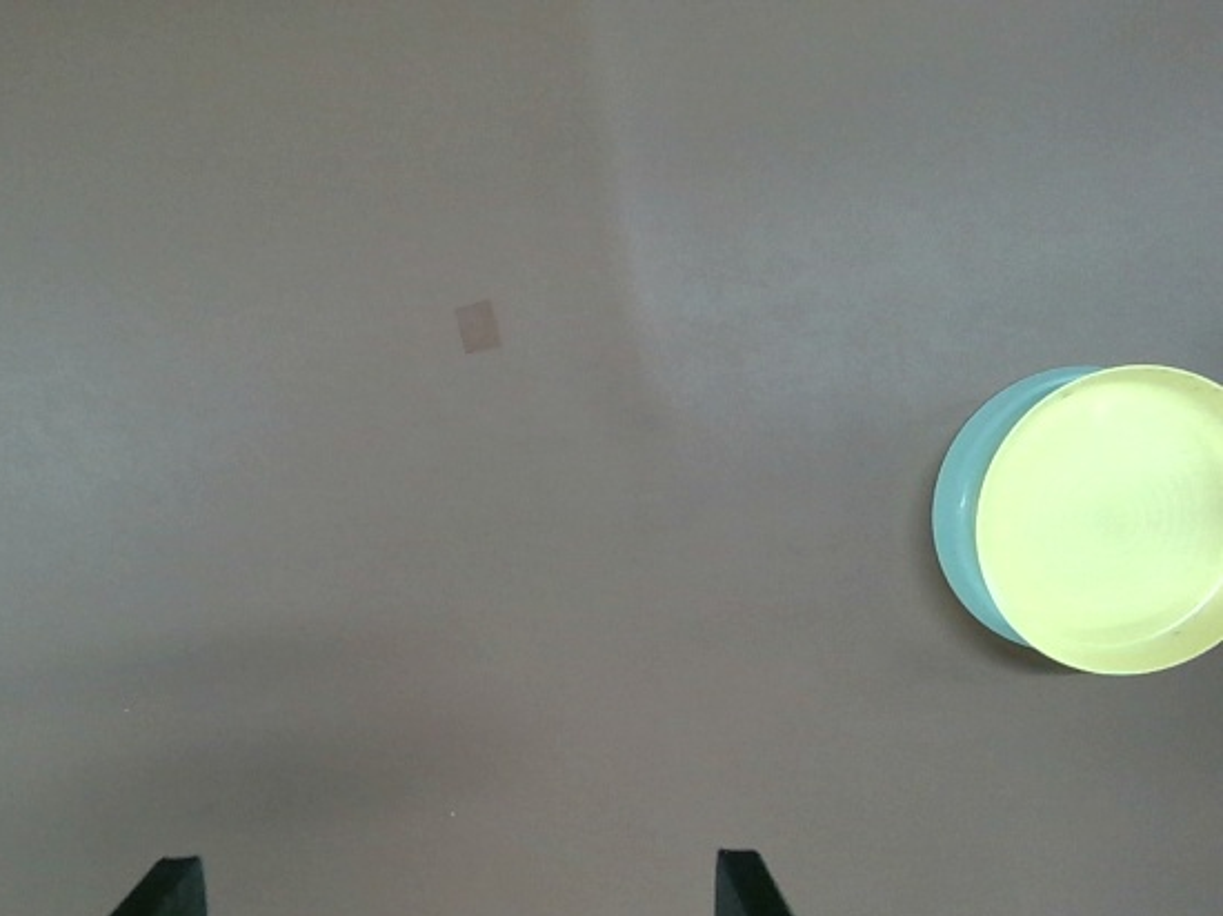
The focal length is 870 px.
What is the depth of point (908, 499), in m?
0.545
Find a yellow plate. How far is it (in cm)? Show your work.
Position in the image: (1101, 490)
Edges: (1099, 372), (1099, 672)
Span in pixels = 672 - 372 = 300 px
Real span ≈ 18.4 cm
Depth = focal length × real span / span in pixels = 870 × 18.4 / 300 = 53.4 cm
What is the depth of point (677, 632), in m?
0.556
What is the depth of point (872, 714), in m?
0.558
